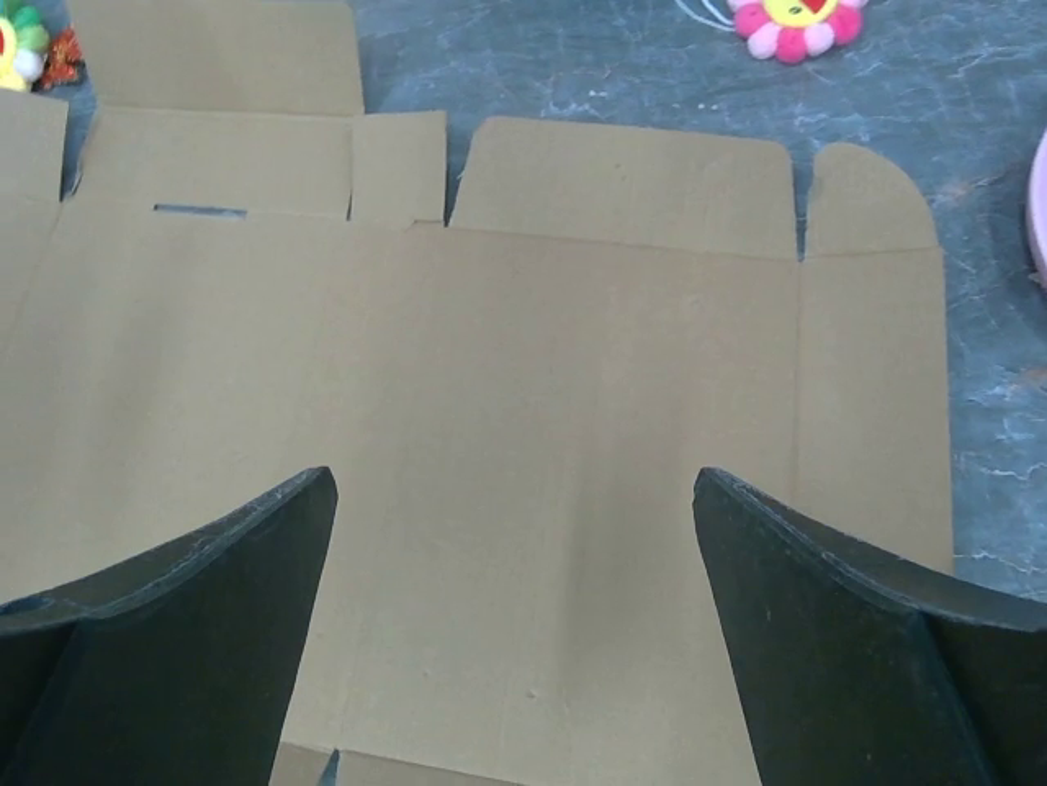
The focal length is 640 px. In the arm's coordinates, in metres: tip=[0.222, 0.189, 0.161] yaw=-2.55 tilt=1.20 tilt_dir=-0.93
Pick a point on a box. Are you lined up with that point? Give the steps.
Box: at (517, 377)
Going straight down, the gripper lands at: (559, 545)
Gap right in the picture ≈ -0.018 m
Gap up in the picture ≈ 0.081 m
Picture right, in the arm's axes = (cos(yaw), sin(yaw)) = (cos(-2.55), sin(-2.55)) = (-0.830, -0.558)
Picture up, in the arm's axes = (-sin(yaw), cos(yaw)) = (0.558, -0.830)
Move = gap right × picture right + gap up × picture up = -0.018 × (-0.830, -0.558) + 0.081 × (0.558, -0.830) = (0.060, -0.057) m
New position = tip + move = (0.222, 0.189) + (0.060, -0.057) = (0.282, 0.132) m
Distance to move = √(0.060² + (-0.057)²) = 0.083 m
Lined up (within 0.02 m)? 0.083 ≥ 0.02, so no
